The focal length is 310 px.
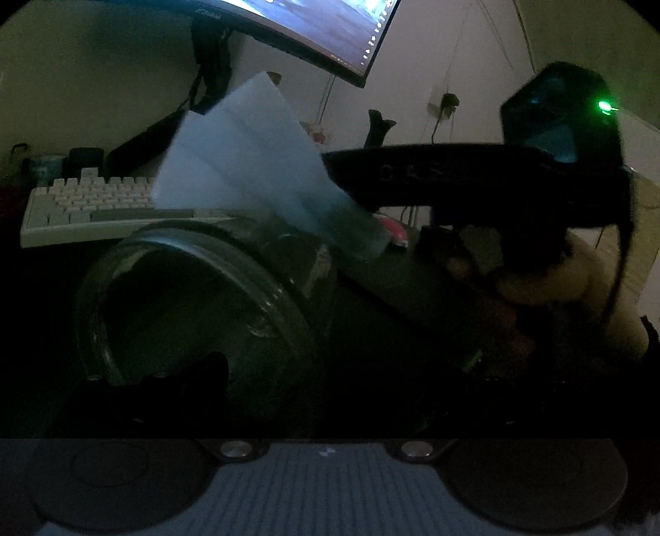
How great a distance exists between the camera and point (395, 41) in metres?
0.709

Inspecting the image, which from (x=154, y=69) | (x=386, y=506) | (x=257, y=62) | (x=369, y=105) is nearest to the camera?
(x=386, y=506)

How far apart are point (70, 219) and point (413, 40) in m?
1.056

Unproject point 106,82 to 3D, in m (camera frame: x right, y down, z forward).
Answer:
(-0.369, -0.339, 0.330)

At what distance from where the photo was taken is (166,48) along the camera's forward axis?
0.368 m

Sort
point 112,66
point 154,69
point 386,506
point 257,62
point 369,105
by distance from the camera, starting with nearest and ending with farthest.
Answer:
point 386,506
point 112,66
point 154,69
point 257,62
point 369,105

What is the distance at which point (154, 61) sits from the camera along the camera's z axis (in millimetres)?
369

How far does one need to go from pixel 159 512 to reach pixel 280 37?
439 millimetres

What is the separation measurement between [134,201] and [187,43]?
366 mm

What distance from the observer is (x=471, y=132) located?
1295mm

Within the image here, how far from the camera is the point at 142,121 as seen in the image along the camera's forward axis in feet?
1.374

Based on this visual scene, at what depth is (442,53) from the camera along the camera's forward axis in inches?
34.05

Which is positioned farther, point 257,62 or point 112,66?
point 257,62

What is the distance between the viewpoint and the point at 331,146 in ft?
2.560

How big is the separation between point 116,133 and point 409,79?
88.8 centimetres

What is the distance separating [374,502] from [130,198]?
356 millimetres

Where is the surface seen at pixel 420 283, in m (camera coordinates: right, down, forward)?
(0.124, -0.002, 0.397)

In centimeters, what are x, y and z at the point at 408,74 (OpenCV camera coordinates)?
(27.3, -69.7, 82.2)

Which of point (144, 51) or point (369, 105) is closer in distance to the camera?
point (144, 51)

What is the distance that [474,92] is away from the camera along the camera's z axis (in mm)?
1145

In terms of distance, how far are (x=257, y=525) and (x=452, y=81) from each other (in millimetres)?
1394

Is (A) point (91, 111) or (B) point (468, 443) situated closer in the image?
(B) point (468, 443)

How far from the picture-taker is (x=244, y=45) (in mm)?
467
